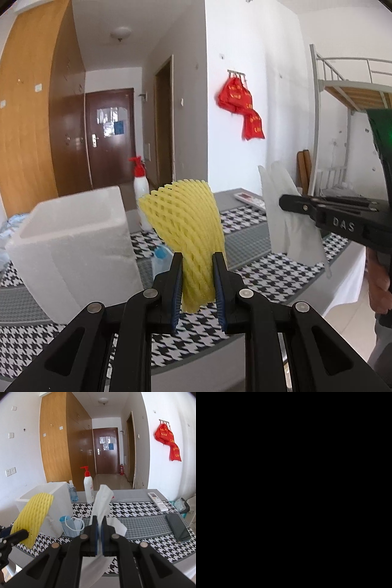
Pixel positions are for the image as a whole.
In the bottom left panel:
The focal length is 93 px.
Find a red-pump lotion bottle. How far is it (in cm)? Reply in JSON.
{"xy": [88, 488], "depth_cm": 46.4}
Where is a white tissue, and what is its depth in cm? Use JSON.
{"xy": [101, 497], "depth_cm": 14.0}
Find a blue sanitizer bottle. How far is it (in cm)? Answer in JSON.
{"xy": [72, 491], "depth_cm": 51.6}
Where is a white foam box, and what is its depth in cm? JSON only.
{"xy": [60, 502], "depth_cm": 31.2}
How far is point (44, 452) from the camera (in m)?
1.353
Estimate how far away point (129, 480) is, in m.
2.846
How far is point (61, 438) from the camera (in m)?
1.241
